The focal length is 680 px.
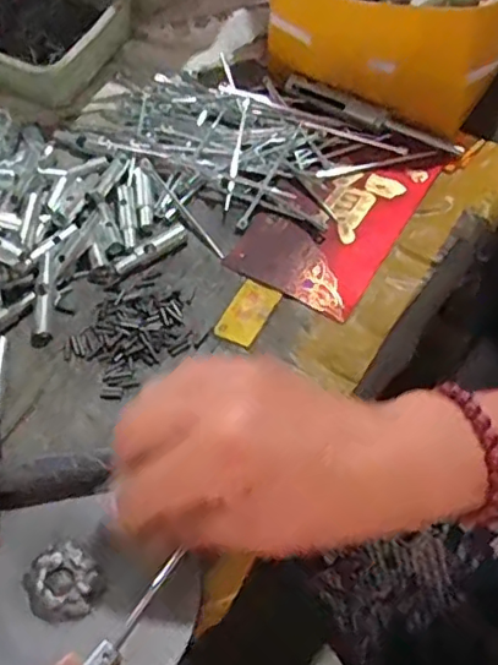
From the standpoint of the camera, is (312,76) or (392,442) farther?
(312,76)

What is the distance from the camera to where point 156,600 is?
320 millimetres

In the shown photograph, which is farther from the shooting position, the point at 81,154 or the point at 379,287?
the point at 81,154

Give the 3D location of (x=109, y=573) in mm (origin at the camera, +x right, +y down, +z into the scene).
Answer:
(-66, 114, 328)

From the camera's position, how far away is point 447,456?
29.1 centimetres

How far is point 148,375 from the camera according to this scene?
39.5cm

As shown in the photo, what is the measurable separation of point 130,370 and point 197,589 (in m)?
0.13

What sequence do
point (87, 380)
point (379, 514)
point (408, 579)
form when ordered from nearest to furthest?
point (379, 514) < point (87, 380) < point (408, 579)

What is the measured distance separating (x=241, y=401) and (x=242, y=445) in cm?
1.9

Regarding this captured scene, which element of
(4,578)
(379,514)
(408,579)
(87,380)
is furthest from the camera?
(408,579)

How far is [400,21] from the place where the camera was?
417 mm

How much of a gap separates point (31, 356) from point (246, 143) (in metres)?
0.20

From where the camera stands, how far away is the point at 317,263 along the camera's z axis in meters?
0.43

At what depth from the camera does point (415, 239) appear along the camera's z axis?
442 mm

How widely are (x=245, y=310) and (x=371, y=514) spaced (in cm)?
16.4

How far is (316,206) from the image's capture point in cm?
45.2

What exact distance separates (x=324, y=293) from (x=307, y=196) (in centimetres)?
7.7

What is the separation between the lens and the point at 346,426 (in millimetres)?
287

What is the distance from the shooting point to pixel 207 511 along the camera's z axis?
27.5cm

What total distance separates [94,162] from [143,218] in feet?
0.20

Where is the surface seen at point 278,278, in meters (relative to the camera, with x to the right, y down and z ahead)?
(0.018, -0.034, 0.425)

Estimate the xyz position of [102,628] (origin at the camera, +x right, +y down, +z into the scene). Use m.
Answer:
(-0.067, 0.135, 0.315)

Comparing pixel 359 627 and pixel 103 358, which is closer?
pixel 103 358
